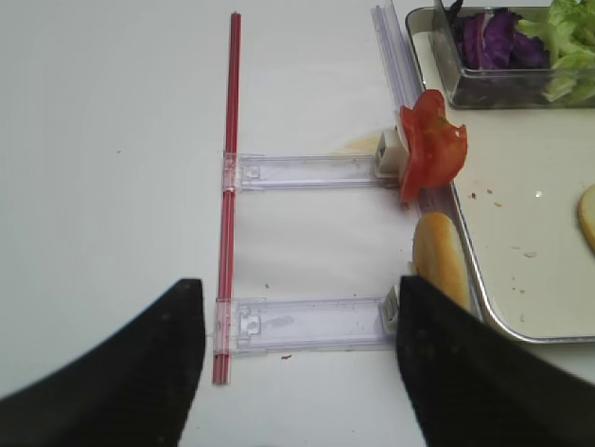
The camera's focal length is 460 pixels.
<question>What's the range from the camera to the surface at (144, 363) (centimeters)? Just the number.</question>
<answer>8.1</answer>
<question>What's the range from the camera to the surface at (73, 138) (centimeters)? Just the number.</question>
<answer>42.2</answer>
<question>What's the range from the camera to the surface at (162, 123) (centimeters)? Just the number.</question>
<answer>43.4</answer>
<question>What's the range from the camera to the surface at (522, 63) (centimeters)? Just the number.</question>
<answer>43.4</answer>
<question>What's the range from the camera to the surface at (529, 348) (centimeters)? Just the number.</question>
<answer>33.3</answer>
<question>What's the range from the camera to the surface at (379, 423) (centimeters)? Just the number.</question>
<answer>30.7</answer>
